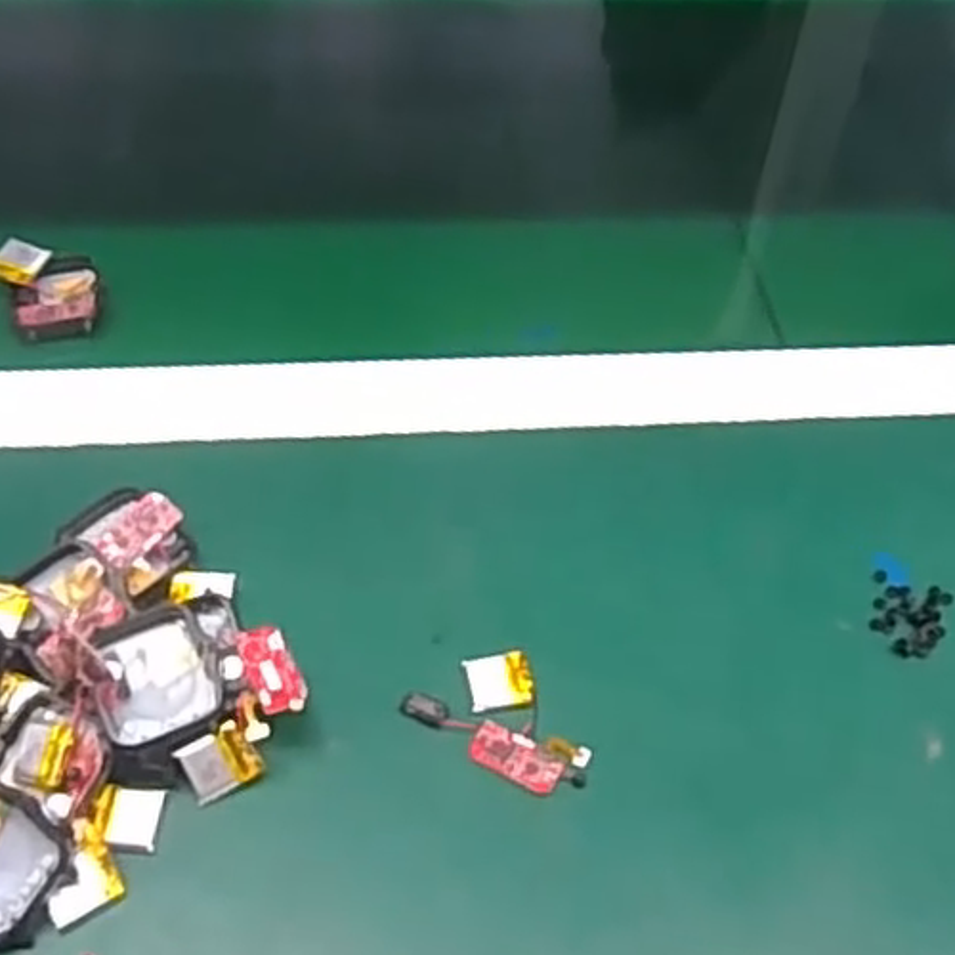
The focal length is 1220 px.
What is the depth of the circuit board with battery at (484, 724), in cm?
41.1
